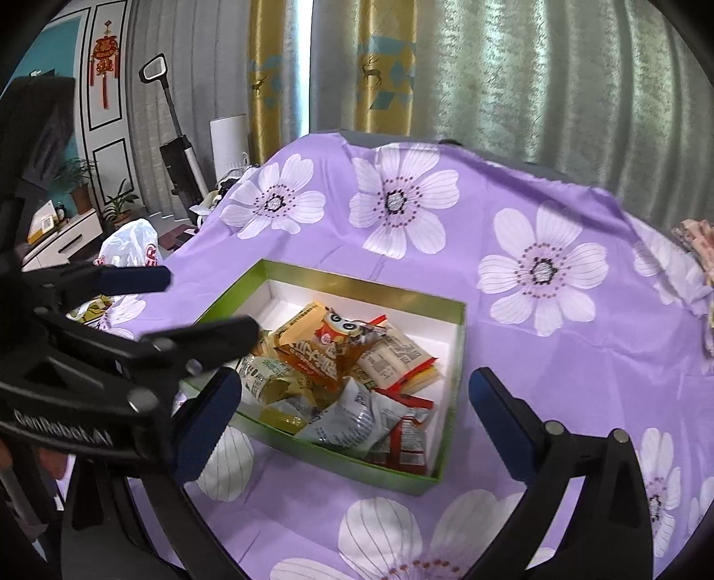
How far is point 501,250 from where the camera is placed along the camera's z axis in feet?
1.36

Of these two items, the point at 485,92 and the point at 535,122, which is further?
the point at 485,92

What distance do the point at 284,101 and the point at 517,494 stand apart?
120.3 cm

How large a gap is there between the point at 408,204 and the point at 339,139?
22.7 cm

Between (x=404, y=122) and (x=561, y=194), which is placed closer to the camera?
(x=561, y=194)

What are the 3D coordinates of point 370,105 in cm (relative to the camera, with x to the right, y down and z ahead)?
(4.0, -60.7, 74.2)

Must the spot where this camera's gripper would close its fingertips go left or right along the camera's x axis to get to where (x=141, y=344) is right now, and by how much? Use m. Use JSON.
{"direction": "left", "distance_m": 0.065}

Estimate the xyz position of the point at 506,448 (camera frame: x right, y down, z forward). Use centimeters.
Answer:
(5.1, 5.4, 7.3)

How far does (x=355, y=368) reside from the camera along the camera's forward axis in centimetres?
27.7

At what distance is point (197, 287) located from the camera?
0.40 m

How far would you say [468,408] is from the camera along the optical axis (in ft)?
0.84

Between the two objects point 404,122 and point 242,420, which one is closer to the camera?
point 242,420

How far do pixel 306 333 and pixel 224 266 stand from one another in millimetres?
247

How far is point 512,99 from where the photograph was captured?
1.898 ft

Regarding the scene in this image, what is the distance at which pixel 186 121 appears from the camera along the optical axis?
1.11m

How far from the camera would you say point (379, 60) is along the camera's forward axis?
0.64 m

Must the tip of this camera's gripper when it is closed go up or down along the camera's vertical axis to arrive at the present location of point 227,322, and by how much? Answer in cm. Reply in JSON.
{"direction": "up", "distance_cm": 2.5}

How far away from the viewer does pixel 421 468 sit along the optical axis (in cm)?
20.0

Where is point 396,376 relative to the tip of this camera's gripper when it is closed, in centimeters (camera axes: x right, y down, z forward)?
(3.6, 4.8, 13.1)

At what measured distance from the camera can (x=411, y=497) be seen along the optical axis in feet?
0.61

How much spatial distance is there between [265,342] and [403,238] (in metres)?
0.33

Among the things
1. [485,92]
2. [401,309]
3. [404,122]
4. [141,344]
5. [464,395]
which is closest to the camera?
[141,344]

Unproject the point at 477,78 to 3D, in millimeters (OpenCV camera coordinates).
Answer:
(369, -658, 595)

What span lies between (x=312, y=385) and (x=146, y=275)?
0.530 feet

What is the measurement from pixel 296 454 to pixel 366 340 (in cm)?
12.8

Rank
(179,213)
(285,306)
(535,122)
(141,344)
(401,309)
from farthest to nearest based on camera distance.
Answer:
(179,213)
(535,122)
(285,306)
(401,309)
(141,344)

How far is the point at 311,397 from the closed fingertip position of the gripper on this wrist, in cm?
11.1
